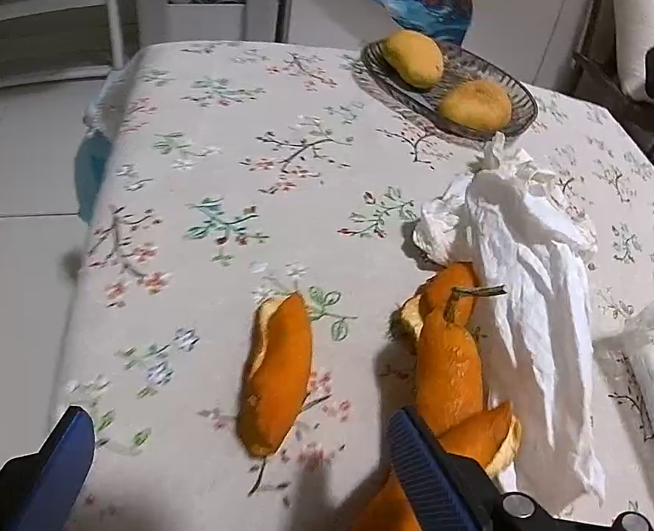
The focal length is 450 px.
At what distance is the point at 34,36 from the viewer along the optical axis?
105.2 centimetres

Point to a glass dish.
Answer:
[451,78]

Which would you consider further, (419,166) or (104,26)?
(104,26)

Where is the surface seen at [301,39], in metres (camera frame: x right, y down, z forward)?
(-0.044, -0.587, 1.077)

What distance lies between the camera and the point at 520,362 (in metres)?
0.164

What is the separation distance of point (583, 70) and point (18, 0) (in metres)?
1.672

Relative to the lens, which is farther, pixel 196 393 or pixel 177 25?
pixel 177 25

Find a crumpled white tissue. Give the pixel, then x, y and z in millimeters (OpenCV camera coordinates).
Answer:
(532, 286), at (87, 7, 176)

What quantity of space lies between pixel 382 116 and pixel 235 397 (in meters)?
0.222

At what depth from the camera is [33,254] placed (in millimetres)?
678

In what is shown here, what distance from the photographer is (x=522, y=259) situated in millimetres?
183

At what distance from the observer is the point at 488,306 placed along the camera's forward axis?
0.596 feet

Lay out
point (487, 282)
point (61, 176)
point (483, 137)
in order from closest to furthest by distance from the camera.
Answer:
point (487, 282) < point (483, 137) < point (61, 176)

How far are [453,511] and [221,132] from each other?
236 millimetres

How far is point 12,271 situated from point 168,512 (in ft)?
2.364

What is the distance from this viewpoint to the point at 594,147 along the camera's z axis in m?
0.365

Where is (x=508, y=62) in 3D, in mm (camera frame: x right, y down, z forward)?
(572, -605, 1199)

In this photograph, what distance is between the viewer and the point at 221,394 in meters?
0.157

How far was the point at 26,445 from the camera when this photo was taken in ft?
1.577
